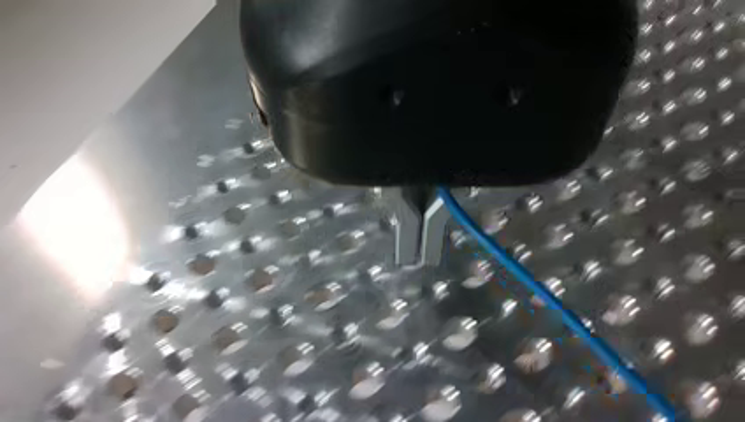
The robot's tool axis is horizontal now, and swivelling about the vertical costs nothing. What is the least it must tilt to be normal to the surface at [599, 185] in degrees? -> 90 deg.
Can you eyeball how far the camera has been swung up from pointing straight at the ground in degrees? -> 40 deg.
